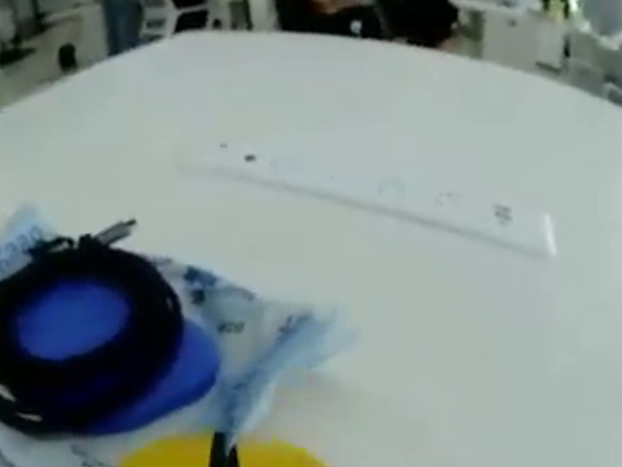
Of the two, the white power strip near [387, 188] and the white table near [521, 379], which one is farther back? The more distant is the white power strip.
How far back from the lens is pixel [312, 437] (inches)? Pixel [312, 437] sits about 5.5 in away.
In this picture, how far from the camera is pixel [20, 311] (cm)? Looks like 15.2 cm.
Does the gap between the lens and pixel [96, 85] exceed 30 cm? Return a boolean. True
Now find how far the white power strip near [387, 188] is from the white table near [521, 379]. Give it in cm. Roughly 16.4 cm.
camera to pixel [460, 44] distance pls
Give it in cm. Looks like 251.8 cm.
